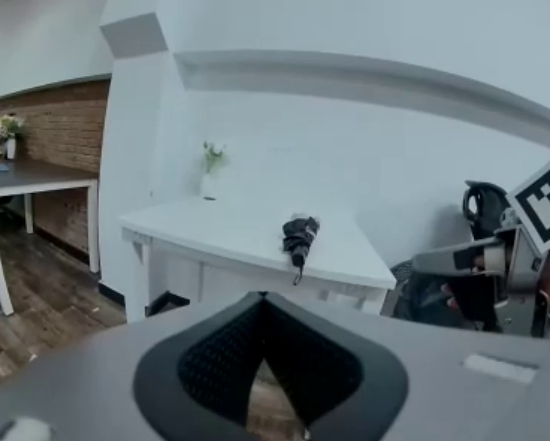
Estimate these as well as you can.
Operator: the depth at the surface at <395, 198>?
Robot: The camera is 101.3 cm from the surface at <395, 198>.
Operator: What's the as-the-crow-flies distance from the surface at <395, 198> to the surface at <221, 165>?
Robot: Roughly 87.4 cm.
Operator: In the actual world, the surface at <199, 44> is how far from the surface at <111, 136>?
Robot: Close to 69.1 cm.
